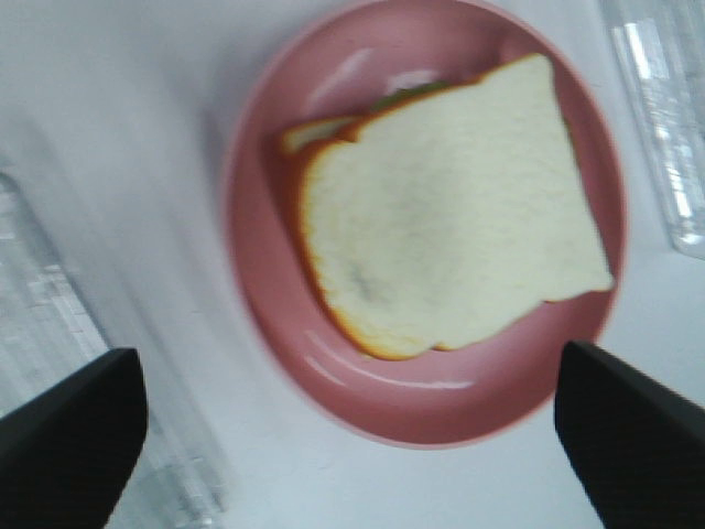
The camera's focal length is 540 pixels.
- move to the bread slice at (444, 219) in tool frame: 4.0cm right, 0.2cm up, 10.8cm forward
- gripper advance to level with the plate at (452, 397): 13.7cm
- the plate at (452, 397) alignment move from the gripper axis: 5.6cm right, 10.7cm down
